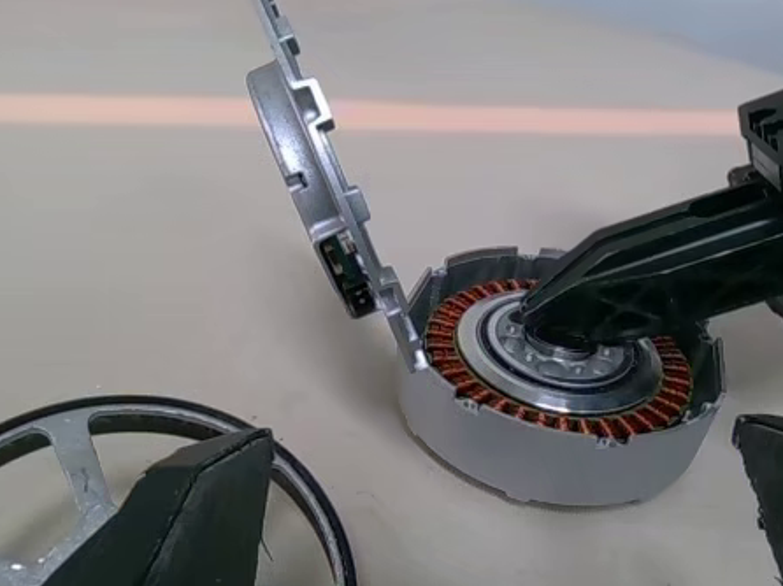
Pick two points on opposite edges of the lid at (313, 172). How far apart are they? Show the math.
Physical size ≈ 1.1 cm
Opposite edges: (286, 184), (338, 163)
Size in the image = √((338 − 286)² + (184 − 163)²) = 56 px
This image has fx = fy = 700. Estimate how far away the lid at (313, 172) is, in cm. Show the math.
Depth = focal length × physical size / size in the image = 700 × 1.1 / 56 = 13.8 cm
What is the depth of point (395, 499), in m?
0.163
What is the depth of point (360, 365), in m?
0.200
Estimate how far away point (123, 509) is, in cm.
7.3
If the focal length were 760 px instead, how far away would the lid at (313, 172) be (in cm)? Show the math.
Depth = focal length × physical size / size in the image = 760 × 1.1 / 56 = 14.9 cm
